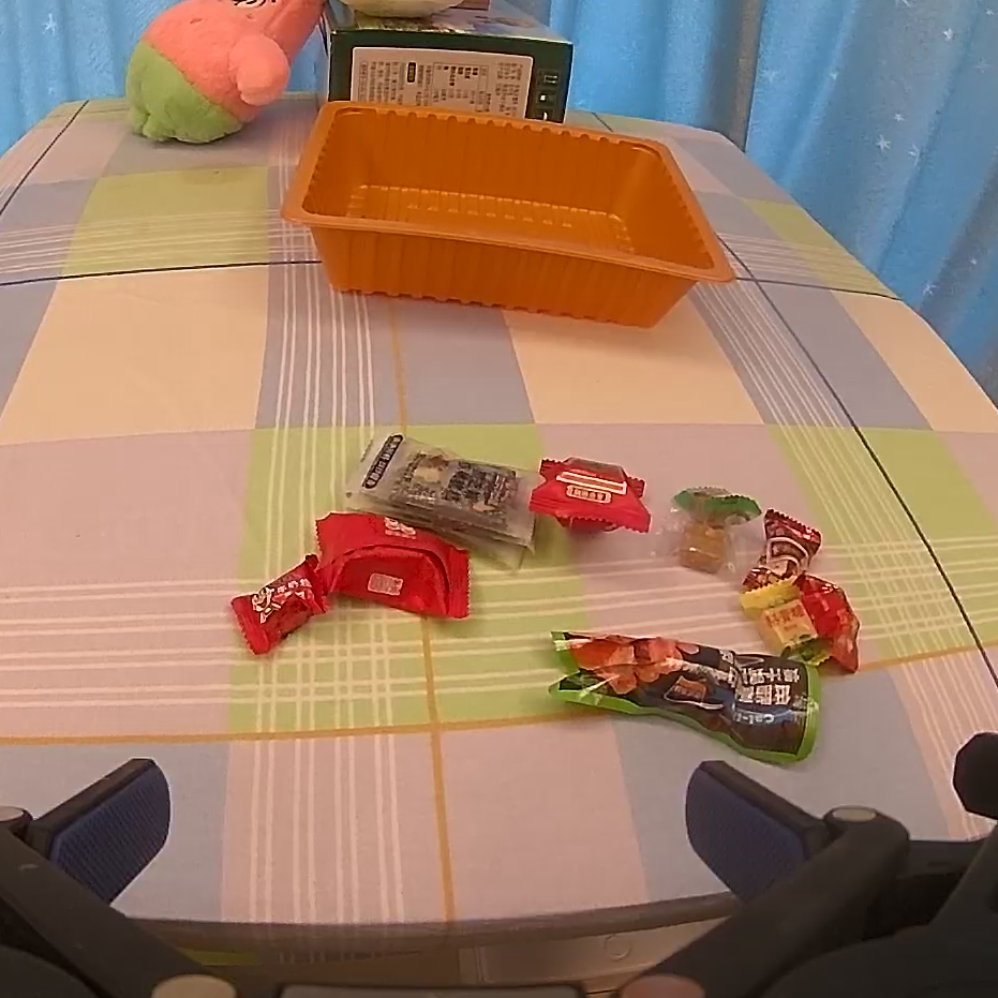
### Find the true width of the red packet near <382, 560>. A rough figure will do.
About 34 millimeters.

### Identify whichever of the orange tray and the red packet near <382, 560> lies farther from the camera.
The orange tray.

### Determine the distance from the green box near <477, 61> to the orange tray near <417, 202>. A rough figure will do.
About 145 millimeters.

